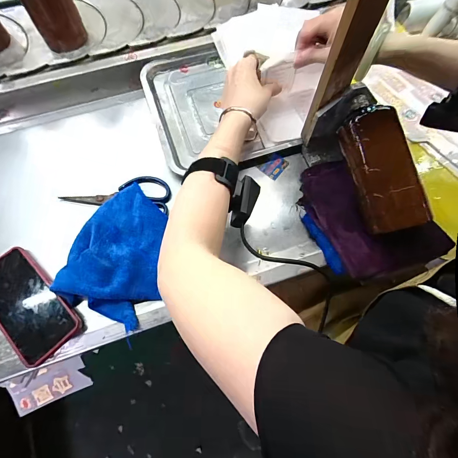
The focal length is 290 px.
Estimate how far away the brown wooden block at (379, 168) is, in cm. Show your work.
Opposite edges: (360, 107), (401, 229)
Real size ~ 17.6 cm
Size in pixels = sqrt((401 - 360)**2 + (229 - 107)**2) = 129 px
Distance from the camera = focal length * real size / size in pixels = 290 * 17.6 / 129 = 39.6 cm
